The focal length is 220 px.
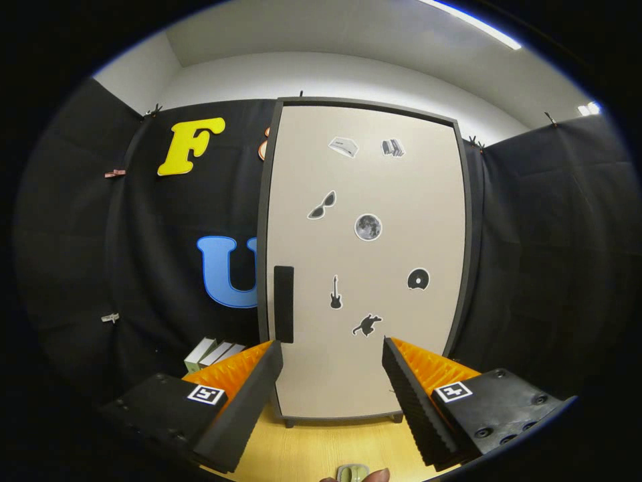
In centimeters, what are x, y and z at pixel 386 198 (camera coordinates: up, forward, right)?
(8.4, 35.7, 11.1)

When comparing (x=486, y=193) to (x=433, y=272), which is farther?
(x=486, y=193)

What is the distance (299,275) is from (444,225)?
28.0 centimetres

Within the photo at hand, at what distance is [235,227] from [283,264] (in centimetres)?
52.6

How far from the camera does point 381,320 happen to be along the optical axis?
0.36m

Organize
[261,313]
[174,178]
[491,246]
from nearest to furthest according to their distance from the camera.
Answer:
1. [261,313]
2. [174,178]
3. [491,246]

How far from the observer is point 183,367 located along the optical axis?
0.70m

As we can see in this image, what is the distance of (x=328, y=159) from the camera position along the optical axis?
0.36m

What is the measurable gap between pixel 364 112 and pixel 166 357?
1265 millimetres

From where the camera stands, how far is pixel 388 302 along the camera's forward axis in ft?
1.17

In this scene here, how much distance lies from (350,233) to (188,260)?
696 mm

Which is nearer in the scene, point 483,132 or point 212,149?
point 212,149

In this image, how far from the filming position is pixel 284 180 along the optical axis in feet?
1.16

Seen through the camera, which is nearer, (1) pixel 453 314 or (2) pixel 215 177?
(1) pixel 453 314

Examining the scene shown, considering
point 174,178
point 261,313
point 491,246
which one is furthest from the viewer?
point 491,246

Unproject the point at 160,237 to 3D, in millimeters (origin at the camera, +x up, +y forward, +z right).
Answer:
(26, 731, -662)

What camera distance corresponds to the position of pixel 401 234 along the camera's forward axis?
0.36 metres

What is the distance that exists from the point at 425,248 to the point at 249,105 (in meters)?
1.04

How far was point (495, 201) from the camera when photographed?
966mm

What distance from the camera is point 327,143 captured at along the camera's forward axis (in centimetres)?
35.7

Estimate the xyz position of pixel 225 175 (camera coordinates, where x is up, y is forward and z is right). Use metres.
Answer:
(0.305, 0.797, -0.388)

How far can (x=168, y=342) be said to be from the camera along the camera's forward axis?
27.44 inches

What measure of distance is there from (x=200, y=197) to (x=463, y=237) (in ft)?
2.92
